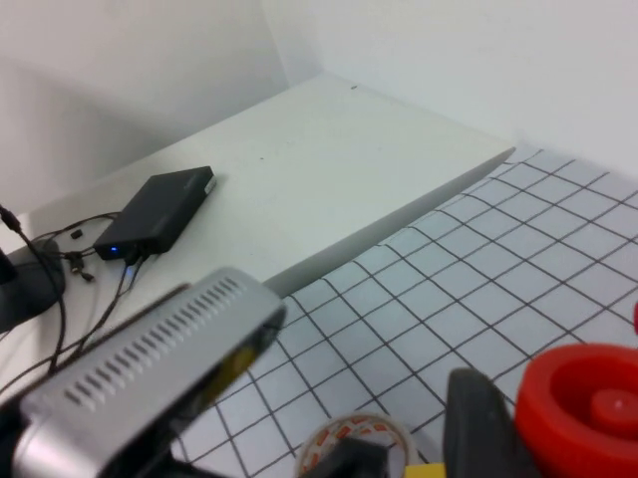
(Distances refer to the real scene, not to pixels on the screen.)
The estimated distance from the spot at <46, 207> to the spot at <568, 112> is 0.907 meters.
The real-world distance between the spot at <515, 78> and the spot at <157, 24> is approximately 0.813 meters.
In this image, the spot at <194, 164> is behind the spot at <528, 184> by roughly 0.387 meters.
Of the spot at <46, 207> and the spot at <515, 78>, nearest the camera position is the spot at <515, 78>.
